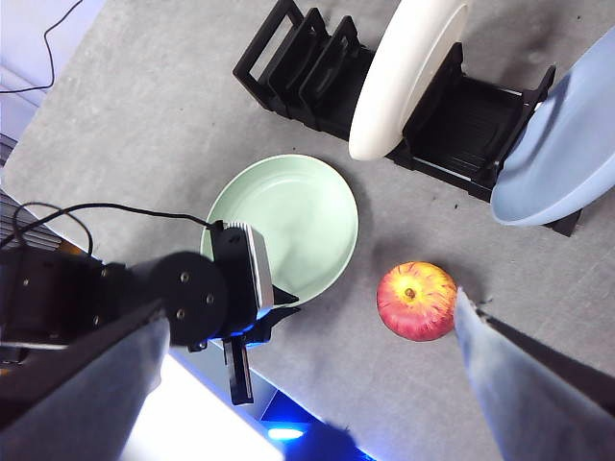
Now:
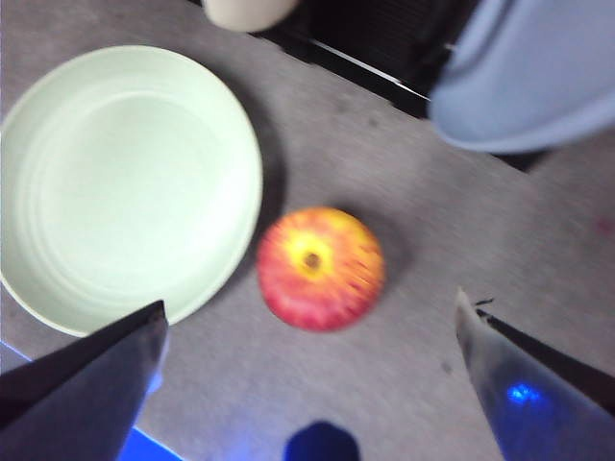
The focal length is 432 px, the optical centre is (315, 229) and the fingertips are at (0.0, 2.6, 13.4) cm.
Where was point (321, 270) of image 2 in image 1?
[415, 298]
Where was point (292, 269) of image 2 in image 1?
[397, 298]
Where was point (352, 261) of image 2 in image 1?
[434, 293]
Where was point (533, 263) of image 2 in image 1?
[573, 298]
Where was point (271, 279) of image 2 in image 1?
[385, 304]
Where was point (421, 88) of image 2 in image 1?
[487, 184]
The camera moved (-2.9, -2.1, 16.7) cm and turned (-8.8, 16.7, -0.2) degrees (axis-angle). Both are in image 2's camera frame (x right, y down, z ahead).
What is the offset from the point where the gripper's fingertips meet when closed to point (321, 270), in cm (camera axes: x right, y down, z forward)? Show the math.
Same point in image 1: (415, 298)
Lens distortion: small
Corrected for the turn = (415, 298) rotated by (8.8, -16.7, 0.2) degrees = (287, 230)
Disparity in y = 230 - 270 = -40 px
Pixels from centre = 230 - 229 = 1 px
Depth = (focal length · move down - pixels from centre · move ahead) / disparity = (432 · (-2.1) - 1 · 16.7) / (-40) = (-907.2 - 16.7) / (-40) = -923.9 / (-40) = 23.1 cm
Right of the camera = (x - centre x) · depth / focal length = (321 - 315) · 23.1 / 432 = 0.3 cm
Down from the camera = (y - centre y) · depth / focal length = (270 - 229) · 23.1 / 432 = 2.2 cm
From the fingertips = (right, down, depth) - fingertips = (0.3, 2.2, 23.1) - (0.0, 2.6, 13.4) = (0.3, -0.4, 9.7) cm
Between the fingers? no
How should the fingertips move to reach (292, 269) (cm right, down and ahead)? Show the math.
Same point in image 1: (397, 298)
Lens distortion: small
Corrected for the turn = (397, 298) rotated by (8.8, -16.7, 0.2) degrees = (269, 230)
Disparity in y = 230 - 269 = -39 px
Pixels from centre = 230 - 229 = 1 px
Depth = (focal length · move down - pixels from centre · move ahead) / disparity = (432 · (-2.1) - 1 · 16.7) / (-39) = (-907.2 - 16.7) / (-39) = -923.9 / (-39) = 23.7 cm
Right of the camera = (x - centre x) · depth / focal length = (292 - 315) · 23.7 / 432 = -1.3 cm
Down from the camera = (y - centre y) · depth / focal length = (269 - 229) · 23.7 / 432 = 2.2 cm
From the fingertips = (right, down, depth) - fingertips = (-1.3, 2.2, 23.7) - (0.0, 2.6, 13.4) = (-1.3, -0.4, 10.3) cm
Between the fingers? no
